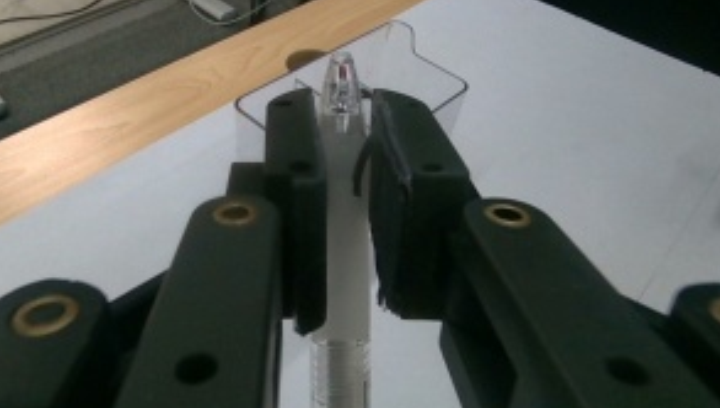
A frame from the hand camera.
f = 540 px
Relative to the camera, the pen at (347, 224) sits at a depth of 0.102 metres.
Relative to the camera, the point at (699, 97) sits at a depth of 0.496 metres.
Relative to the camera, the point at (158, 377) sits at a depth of 0.052 metres.
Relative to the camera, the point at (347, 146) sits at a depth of 0.102 metres.
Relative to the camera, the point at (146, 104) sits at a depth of 0.422 metres.
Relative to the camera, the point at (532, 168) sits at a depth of 0.400 metres.
